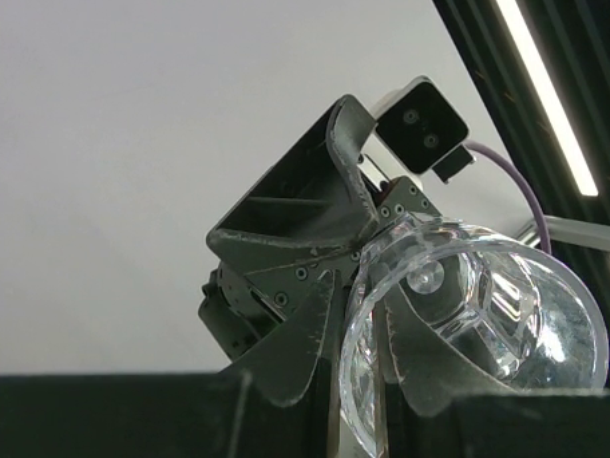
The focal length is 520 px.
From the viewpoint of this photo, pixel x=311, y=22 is 0.813 m away.
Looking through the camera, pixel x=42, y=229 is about 0.747 m away.
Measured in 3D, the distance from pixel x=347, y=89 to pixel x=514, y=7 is 1.866 m.
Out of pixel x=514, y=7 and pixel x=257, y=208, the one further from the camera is pixel x=514, y=7.
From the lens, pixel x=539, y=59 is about 2.334 m away.
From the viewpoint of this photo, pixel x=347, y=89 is 0.845 m away.
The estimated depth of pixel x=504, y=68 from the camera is 2.572 m.
